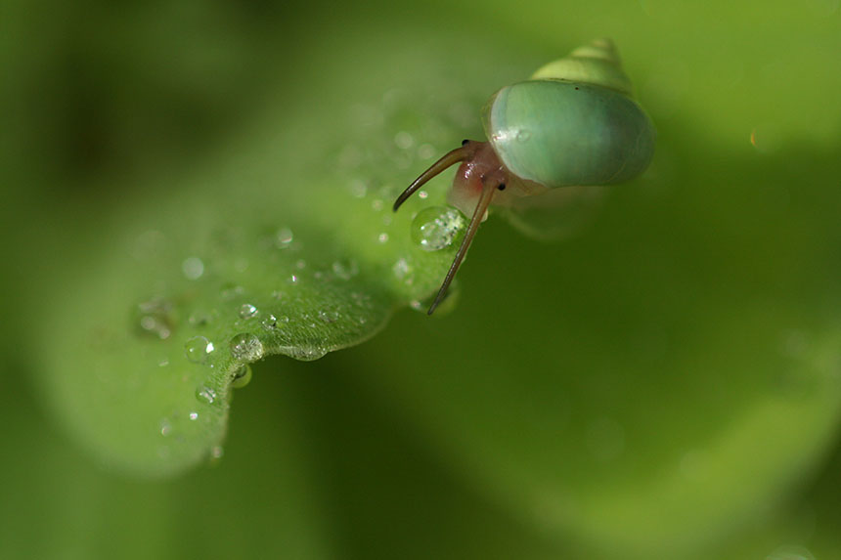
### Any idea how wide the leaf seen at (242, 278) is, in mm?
14 mm

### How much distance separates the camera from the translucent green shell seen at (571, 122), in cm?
7.4 cm

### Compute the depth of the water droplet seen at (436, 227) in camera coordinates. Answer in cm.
7.8 cm

